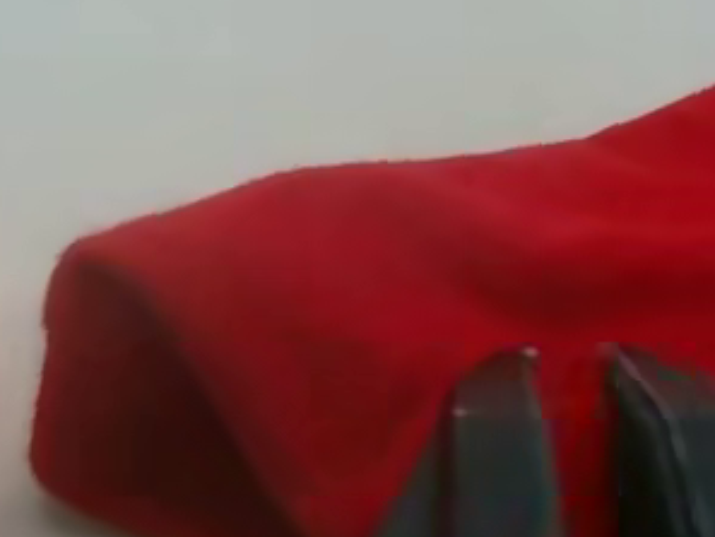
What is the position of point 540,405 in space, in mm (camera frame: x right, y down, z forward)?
(15, 11, 74)

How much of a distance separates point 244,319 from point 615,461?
4.2 cm

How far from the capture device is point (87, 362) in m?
0.11

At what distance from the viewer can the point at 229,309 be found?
10.2 cm

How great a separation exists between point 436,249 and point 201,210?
0.03 metres

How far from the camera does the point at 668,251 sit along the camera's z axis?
108 mm

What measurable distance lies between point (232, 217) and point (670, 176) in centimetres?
5.8

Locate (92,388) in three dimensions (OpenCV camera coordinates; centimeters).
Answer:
(-2.9, 1.3, 10.9)

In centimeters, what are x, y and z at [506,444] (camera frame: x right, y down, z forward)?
(1.1, 1.3, 6.9)

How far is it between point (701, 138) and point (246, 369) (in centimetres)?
7.2

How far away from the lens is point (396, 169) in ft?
0.38

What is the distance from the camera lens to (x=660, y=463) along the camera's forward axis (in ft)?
0.22

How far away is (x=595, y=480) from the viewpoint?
0.08 meters

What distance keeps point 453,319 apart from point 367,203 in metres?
0.02

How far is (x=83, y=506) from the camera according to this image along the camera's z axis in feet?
0.37

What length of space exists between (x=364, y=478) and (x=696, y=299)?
0.04m

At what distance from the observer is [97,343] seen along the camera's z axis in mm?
108

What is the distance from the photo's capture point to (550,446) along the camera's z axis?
0.07 metres
